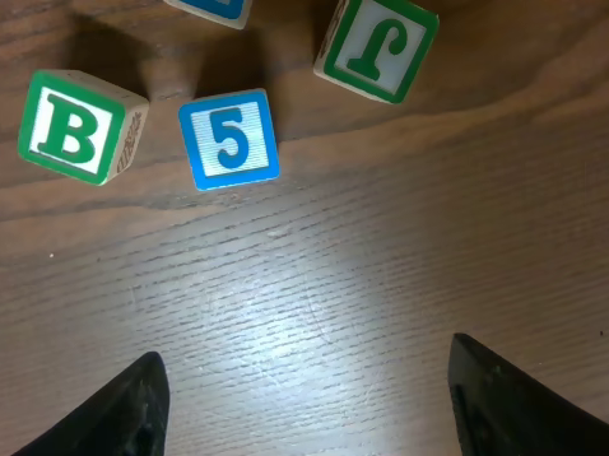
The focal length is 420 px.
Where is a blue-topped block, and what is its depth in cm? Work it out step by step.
Position in the image: (227, 126)
Opposite edges: (220, 95), (238, 184)
Apparent span = √((238 - 220)² + (184 - 95)²) = 91 px
Physical span ≈ 3.0 cm
Depth = focal length × physical span / apparent span = 420 × 3.0 / 91 = 13.8 cm
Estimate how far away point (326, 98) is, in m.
0.166
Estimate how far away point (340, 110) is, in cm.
16.8
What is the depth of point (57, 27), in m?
0.150
